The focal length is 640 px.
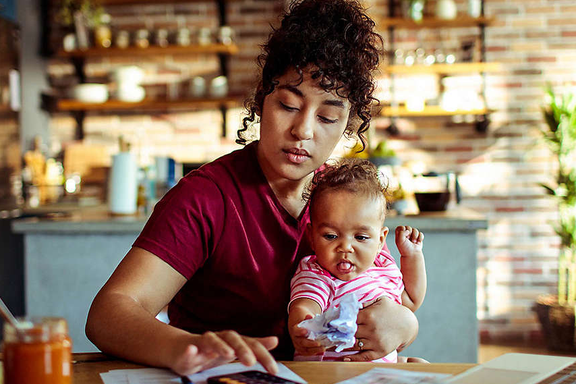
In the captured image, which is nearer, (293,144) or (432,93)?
(293,144)

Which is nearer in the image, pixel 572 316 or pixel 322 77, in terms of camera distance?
pixel 322 77

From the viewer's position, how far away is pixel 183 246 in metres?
1.33

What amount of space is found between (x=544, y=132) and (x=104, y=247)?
10.3 feet

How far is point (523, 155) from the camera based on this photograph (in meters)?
4.68

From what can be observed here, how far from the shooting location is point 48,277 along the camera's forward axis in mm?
2937

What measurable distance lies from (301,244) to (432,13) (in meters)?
3.63

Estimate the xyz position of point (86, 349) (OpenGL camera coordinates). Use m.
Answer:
(-0.92, -0.72, -2.92)

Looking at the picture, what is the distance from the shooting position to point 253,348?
957 millimetres

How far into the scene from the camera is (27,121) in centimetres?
485

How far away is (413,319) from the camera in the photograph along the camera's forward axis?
1402 millimetres

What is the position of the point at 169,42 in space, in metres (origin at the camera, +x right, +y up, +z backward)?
(-0.93, 1.17, -5.04)

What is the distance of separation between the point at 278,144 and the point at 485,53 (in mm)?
3719

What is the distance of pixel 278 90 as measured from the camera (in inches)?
58.6

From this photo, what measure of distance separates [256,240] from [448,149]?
139 inches

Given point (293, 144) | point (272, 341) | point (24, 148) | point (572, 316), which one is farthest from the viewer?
point (24, 148)

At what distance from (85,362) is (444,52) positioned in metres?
4.17

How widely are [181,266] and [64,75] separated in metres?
4.40

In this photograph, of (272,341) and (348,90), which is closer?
(272,341)

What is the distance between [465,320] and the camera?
2.81 meters

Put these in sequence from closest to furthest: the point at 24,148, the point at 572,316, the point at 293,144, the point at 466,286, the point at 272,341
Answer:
the point at 272,341 → the point at 293,144 → the point at 466,286 → the point at 572,316 → the point at 24,148

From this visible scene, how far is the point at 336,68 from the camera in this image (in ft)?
4.84

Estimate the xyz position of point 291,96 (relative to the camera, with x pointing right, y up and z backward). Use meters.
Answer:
(0.01, 0.22, -1.46)
